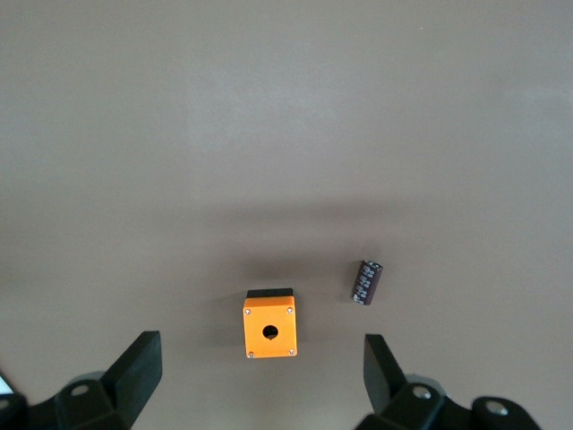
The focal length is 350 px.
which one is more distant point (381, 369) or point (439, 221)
Point (439, 221).
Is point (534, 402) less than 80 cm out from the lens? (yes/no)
Yes.
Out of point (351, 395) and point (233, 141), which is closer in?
Point (233, 141).
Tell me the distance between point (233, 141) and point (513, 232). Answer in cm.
45 cm.
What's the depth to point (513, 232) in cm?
53 cm.
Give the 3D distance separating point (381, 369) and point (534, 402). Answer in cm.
67 cm.
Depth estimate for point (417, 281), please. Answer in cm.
54 cm.
